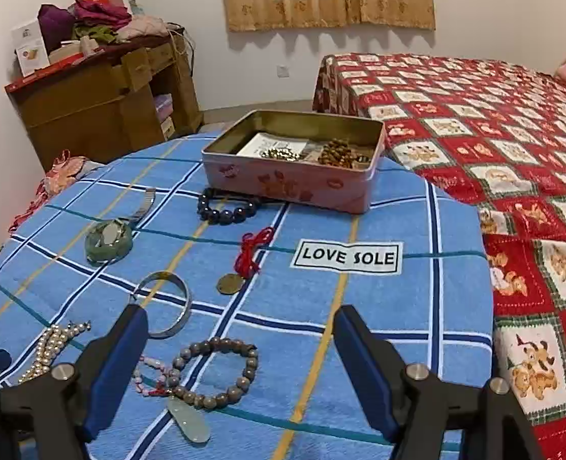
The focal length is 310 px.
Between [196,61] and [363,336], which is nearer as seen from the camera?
[363,336]

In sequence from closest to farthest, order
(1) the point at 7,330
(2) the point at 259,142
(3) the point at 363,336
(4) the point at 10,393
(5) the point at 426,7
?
(4) the point at 10,393
(3) the point at 363,336
(1) the point at 7,330
(2) the point at 259,142
(5) the point at 426,7

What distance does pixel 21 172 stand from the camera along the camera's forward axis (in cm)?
103.3

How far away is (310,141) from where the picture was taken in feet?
1.439

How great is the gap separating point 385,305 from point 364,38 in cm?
222.0

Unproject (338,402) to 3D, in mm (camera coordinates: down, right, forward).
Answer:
(103, 37, 166)

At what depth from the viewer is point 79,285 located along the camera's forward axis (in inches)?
10.39

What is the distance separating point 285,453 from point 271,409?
0.031 m

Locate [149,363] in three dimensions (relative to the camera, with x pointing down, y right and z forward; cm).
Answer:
(9.9, -9.4, 19.8)

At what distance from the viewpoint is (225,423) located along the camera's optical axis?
0.529 feet

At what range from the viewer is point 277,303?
0.242 meters

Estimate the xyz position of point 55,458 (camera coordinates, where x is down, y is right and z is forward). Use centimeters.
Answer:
(4.7, -4.3, 3.7)

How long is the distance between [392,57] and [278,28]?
1.040 metres

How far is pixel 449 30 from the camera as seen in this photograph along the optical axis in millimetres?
1720

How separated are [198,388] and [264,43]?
7.244 ft

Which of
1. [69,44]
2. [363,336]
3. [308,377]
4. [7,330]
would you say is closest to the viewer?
[363,336]

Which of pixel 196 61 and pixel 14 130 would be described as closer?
pixel 14 130

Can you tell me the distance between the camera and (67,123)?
1.058m

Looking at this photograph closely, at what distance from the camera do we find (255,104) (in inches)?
85.99

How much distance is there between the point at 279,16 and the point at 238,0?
0.973 ft

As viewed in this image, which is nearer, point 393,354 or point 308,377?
point 393,354

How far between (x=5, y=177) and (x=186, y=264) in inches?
50.93

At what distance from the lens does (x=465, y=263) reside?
0.744 feet
